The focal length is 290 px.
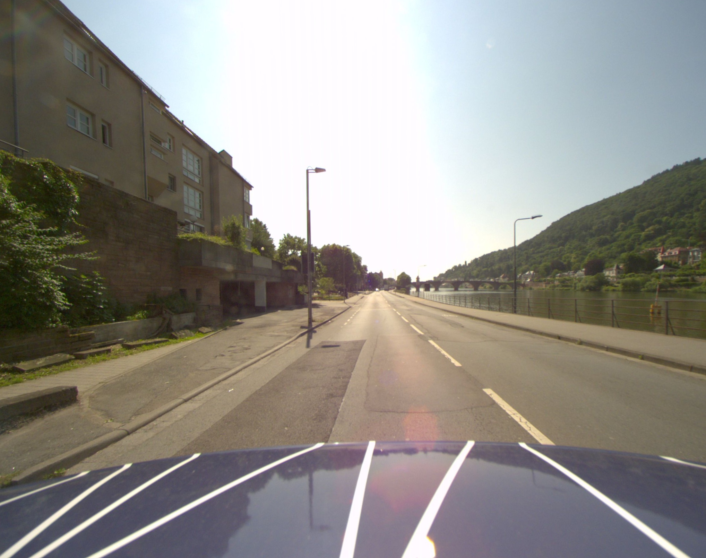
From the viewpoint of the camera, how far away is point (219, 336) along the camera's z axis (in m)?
12.0

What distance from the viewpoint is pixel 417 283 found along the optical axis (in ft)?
197

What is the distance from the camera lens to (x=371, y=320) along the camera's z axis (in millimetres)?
17262

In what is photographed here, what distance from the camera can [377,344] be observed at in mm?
9692

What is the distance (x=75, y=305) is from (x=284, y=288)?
2234cm

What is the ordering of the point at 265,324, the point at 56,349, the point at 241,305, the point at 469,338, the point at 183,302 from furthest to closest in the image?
the point at 241,305 > the point at 265,324 > the point at 183,302 > the point at 469,338 > the point at 56,349

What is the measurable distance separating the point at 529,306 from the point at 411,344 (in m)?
10.6

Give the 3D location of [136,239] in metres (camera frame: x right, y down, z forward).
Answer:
(-7.79, -1.40, 11.27)

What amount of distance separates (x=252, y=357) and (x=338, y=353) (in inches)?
92.1

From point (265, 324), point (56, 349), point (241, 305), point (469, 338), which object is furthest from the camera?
point (241, 305)

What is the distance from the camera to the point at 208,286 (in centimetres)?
1566

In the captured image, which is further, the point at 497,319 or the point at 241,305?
the point at 241,305

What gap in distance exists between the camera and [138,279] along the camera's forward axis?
37.0 feet

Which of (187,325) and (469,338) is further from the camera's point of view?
(187,325)

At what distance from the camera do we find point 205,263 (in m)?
13.6

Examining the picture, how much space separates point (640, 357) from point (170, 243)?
1670cm

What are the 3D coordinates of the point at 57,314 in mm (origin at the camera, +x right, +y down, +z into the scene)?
(-6855, 850, 7292)

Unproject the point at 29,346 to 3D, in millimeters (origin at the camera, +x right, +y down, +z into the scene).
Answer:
(-7075, 1511, 6867)

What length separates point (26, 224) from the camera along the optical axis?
7.17 m

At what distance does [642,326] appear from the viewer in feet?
29.0

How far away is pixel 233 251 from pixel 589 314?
17.0 metres

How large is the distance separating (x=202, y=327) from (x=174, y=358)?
200 inches

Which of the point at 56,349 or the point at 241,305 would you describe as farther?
the point at 241,305
